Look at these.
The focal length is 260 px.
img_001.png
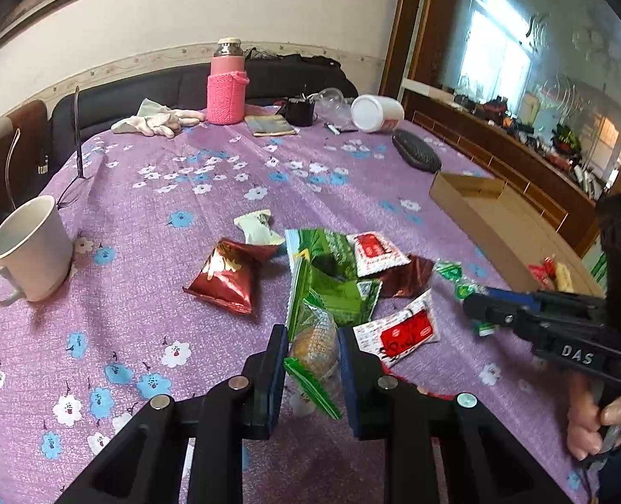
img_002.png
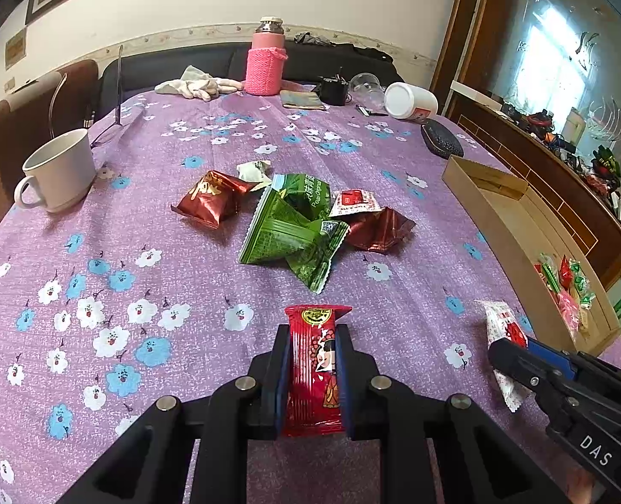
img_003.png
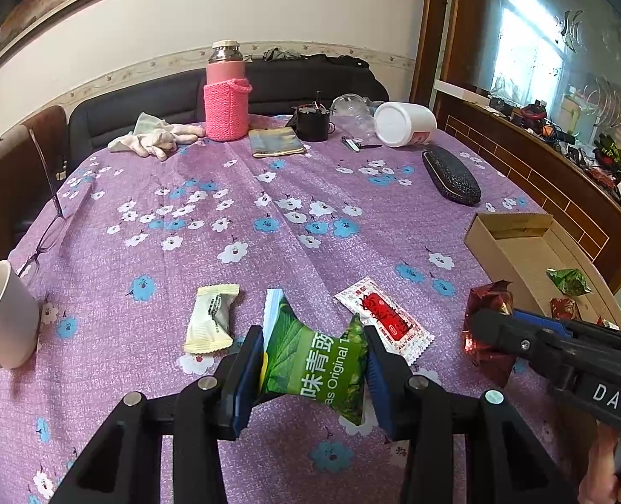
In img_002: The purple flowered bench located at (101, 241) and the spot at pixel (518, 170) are 127 cm apart.
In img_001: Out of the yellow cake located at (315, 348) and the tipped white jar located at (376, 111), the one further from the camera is the tipped white jar.
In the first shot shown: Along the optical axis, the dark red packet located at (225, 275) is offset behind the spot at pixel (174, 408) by 10 cm.
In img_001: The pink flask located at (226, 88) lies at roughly 42 cm from the camera.
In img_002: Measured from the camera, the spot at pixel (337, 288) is 17 cm away.
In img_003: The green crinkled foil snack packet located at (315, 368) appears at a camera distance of 9 cm.
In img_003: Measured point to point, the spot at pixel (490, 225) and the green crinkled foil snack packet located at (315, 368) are 27 cm apart.
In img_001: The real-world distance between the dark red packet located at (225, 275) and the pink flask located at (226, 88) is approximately 43 cm.
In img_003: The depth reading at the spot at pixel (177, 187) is 30 cm.
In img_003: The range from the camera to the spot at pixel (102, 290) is 18 cm.
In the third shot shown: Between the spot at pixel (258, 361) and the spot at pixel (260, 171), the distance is 28 cm.
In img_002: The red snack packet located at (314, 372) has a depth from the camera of 10 cm.
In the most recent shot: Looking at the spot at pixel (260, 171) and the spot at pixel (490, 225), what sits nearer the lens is the spot at pixel (490, 225).
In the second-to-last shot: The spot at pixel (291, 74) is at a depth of 121 cm.
